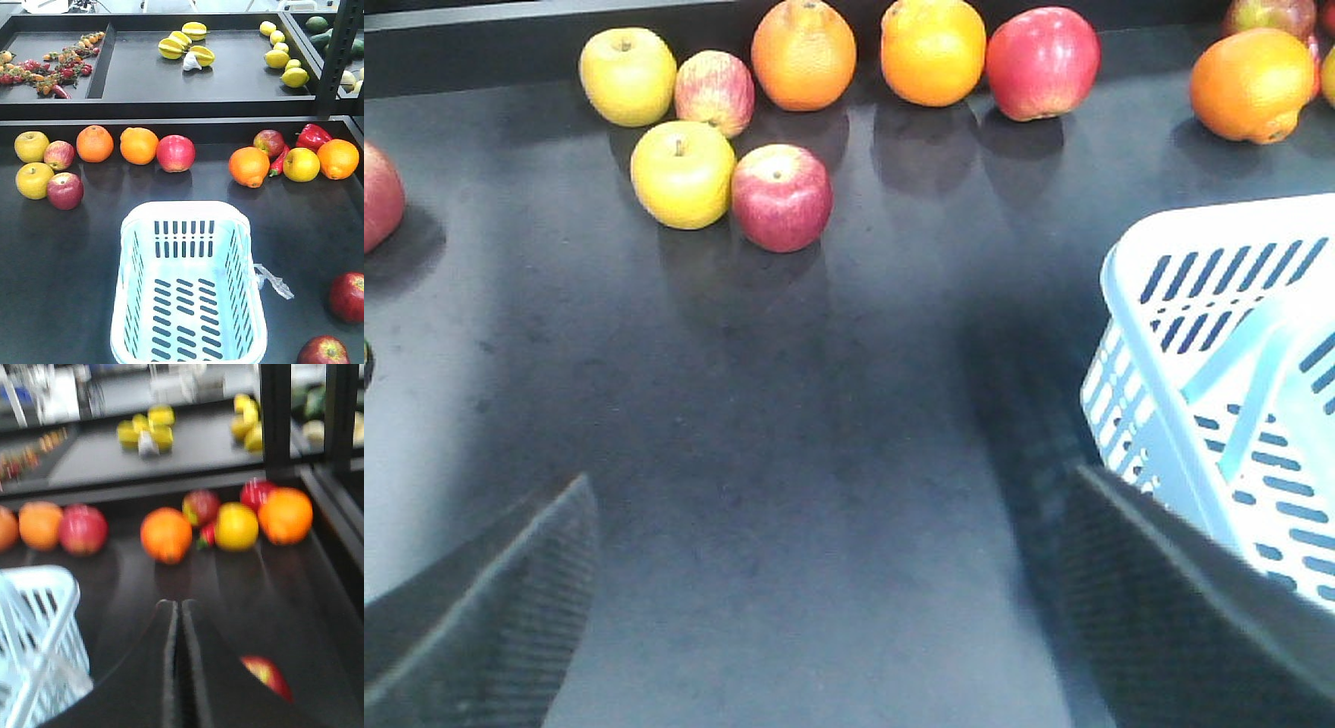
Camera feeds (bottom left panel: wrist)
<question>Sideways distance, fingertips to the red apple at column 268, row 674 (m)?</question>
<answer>right: 0.083 m</answer>
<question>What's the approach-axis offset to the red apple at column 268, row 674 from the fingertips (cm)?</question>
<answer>19.0 cm</answer>
